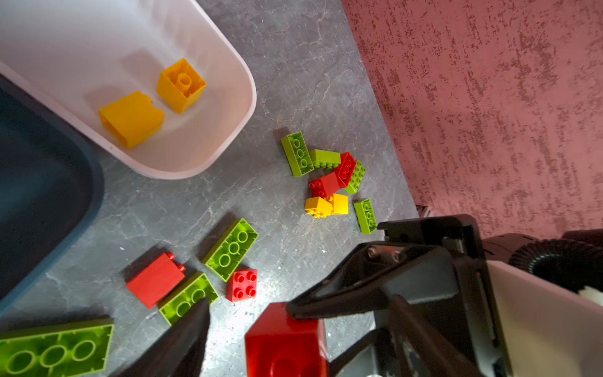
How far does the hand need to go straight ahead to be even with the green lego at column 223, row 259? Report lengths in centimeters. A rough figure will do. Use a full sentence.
Moving straight along its axis, the tool tip reaches the level of the green lego at column 223, row 259 after 13 centimeters.
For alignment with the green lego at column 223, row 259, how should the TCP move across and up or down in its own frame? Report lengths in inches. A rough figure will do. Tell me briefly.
Move 3 inches to the left and 4 inches down.
